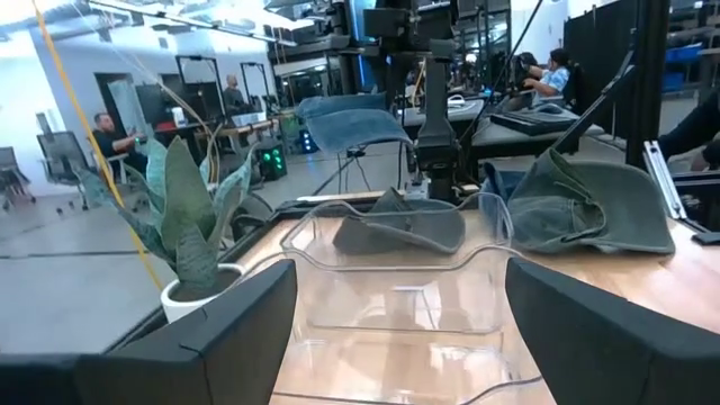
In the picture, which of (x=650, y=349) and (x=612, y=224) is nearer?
(x=650, y=349)

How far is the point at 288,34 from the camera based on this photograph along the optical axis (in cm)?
485.7

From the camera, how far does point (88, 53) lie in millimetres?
4473

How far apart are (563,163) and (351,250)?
36.2 centimetres

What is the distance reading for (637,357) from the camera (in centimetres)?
6.0

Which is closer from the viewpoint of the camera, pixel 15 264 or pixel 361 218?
pixel 361 218

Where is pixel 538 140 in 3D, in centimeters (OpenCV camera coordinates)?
(51.9, -19.5, 107.2)

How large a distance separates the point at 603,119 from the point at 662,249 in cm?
31.8

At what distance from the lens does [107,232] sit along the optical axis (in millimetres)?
3827

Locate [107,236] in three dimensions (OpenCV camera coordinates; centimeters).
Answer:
(-261.6, 31.5, 369.5)

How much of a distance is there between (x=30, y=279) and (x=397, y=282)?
365.2 cm

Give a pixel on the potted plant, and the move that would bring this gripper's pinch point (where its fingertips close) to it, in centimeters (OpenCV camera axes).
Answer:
(186,230), offset (-18.3, 0.4, 24.5)

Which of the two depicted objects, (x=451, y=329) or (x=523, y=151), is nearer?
(x=451, y=329)

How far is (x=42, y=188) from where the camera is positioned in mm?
5129

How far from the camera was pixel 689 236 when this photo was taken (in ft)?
1.692

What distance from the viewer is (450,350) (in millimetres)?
364

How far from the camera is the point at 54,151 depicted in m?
5.187

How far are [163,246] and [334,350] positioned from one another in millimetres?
207
